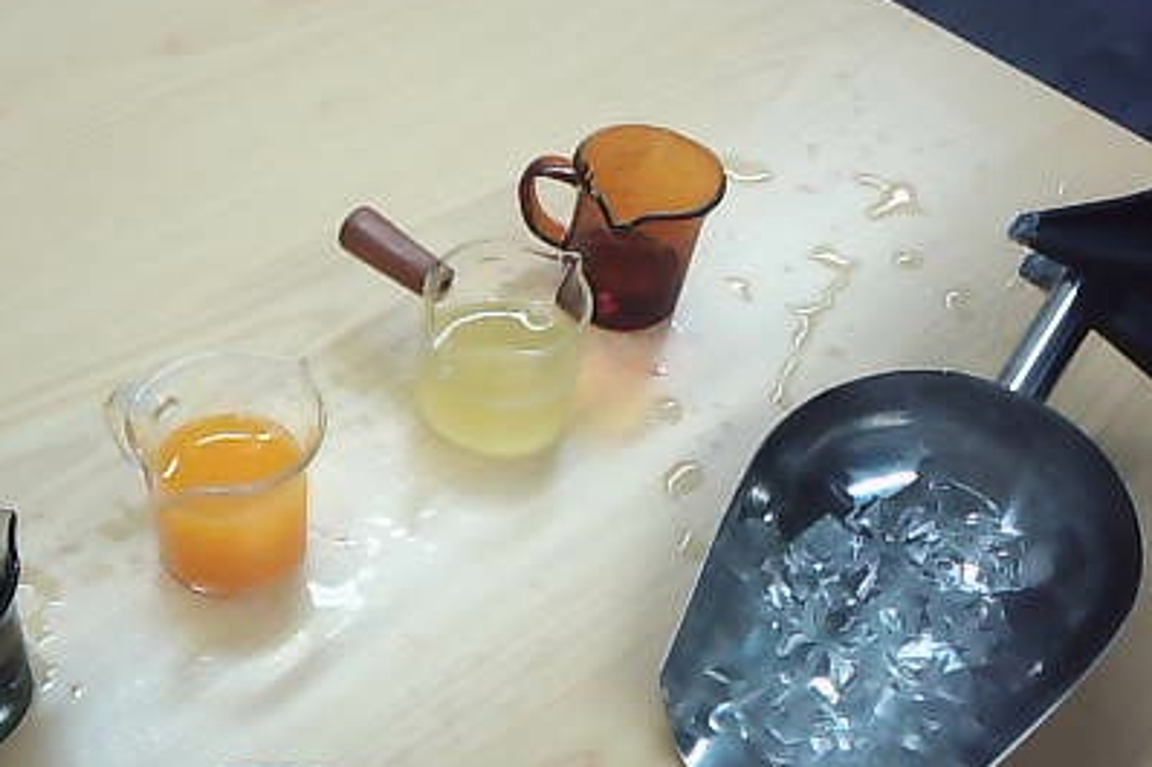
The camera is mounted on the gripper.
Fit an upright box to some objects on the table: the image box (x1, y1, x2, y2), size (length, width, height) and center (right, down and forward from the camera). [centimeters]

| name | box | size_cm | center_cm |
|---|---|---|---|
| orange juice glass pitcher | [104, 350, 324, 596] | [8.2, 7.1, 5.0] | [-11.5, 2.4, 42.8] |

